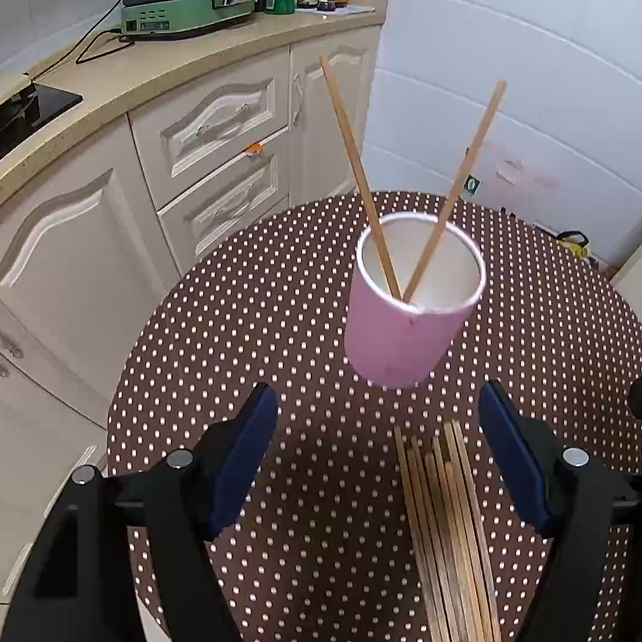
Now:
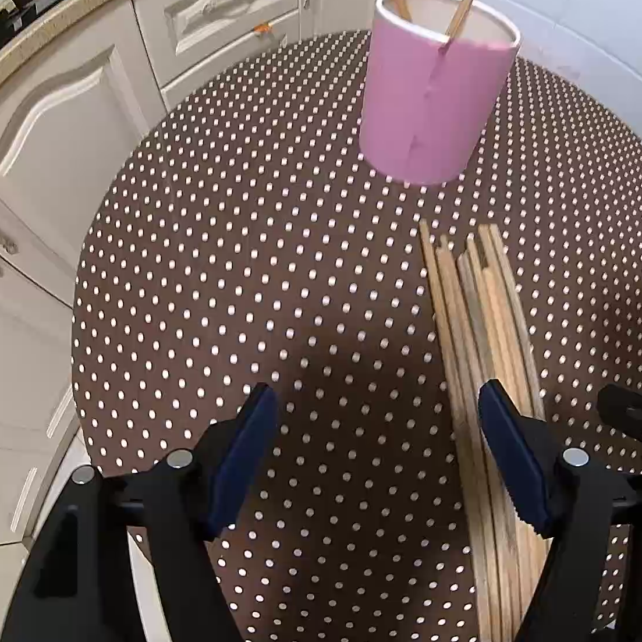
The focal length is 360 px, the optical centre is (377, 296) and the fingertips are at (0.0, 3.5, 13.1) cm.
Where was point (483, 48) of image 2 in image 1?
[447, 317]
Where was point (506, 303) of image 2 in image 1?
[463, 488]
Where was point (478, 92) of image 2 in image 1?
[441, 338]
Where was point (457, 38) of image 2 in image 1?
[424, 299]
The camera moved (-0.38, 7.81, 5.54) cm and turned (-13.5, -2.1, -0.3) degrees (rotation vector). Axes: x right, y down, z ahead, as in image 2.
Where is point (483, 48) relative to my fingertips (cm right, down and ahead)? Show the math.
Match in image 1: (447, 317)
Lens distortion: too large to triangulate
Depth ~ 12.9 cm
Right of the camera ~ 4.8 cm
Down from the camera ~ -11.3 cm
From the fingertips = (right, down, depth) - fingertips = (4.8, -11.3, 12.9) - (0.0, 3.5, 13.1) = (4.8, -14.8, -0.2) cm
Between the fingers? no
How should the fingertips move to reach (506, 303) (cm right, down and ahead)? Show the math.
Match in image 1: (463, 488)
Lens distortion: too large to triangulate
Depth ~ 19.6 cm
Right of the camera ~ 7.4 cm
Down from the camera ~ 0.4 cm
From the fingertips = (right, down, depth) - fingertips = (7.4, 0.4, 19.6) - (0.0, 3.5, 13.1) = (7.4, -3.1, 6.5) cm
Between the fingers? no
